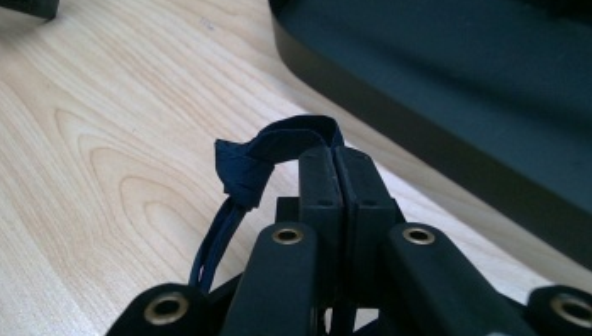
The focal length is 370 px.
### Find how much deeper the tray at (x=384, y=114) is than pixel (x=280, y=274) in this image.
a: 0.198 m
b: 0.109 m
b: 0.109 m

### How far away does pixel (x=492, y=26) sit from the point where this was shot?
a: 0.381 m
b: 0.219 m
b: 0.219 m

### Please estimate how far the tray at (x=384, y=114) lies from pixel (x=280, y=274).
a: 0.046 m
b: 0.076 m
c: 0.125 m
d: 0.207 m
c: 0.125 m

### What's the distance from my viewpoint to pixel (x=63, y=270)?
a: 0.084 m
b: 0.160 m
b: 0.160 m

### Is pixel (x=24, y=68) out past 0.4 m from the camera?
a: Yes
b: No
b: No

